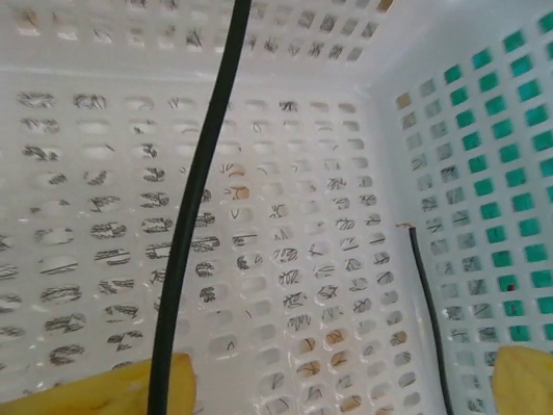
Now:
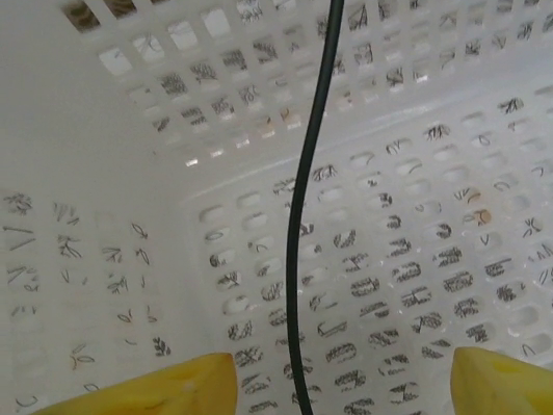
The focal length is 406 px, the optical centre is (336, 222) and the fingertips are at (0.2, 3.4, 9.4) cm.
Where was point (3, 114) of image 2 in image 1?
out of view
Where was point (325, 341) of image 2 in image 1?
[45, 279]
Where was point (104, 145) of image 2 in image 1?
out of view
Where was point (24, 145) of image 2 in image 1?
out of view
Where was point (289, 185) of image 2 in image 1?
[37, 101]
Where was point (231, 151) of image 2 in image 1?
out of view
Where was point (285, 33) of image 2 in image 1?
out of view
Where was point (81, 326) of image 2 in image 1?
out of view
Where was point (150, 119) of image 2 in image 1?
out of view
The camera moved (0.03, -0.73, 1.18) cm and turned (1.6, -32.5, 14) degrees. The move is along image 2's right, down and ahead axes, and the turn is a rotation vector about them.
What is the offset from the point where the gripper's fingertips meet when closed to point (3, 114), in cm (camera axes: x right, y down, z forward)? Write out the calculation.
In image 1: out of view, so can't triangulate
Depth by eye ≈ 10.3 cm
Right of the camera = (x - centre x) × depth / focal length = (3 - 336) × 10.3 / 406 = -8.4 cm
Down from the camera = (y - centre y) × depth / focal length = (114 - 222) × 10.3 / 406 = -2.7 cm
From the fingertips = (right, down, depth) - fingertips = (-8.4, -2.7, 10.3) - (0.2, 3.4, 9.4) = (-8.6, -6.1, 0.9) cm
Between the fingers? no
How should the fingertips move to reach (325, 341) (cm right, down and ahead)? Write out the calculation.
In image 1: (45, 279)
Lens distortion: small
With the camera's turn undone = (45, 279) rotated by (-1.6, 32.5, -14) degrees = (330, 311)
Parallax in y = 311 - 341 = -30 px
Pixels from centre = 311 - 222 = 89 px
Depth = (focal length × move down - pixels from centre × move ahead) / parallax = (406 × (-0.73) - 89 × 1.18) / (-30) = (-296.38 - 105.02) / (-30) = -401.4 / (-30) = 13.4 cm
Right of the camera = (x - centre x) × depth / focal length = (325 - 336) × 13.4 / 406 = -0.4 cm
Down from the camera = (y - centre y) × depth / focal length = (341 - 222) × 13.4 / 406 = 3.9 cm
From the fingertips = (right, down, depth) - fingertips = (-0.4, 3.9, 13.4) - (0.2, 3.4, 9.4) = (-0.6, 0.5, 4.0) cm
Between the fingers? no
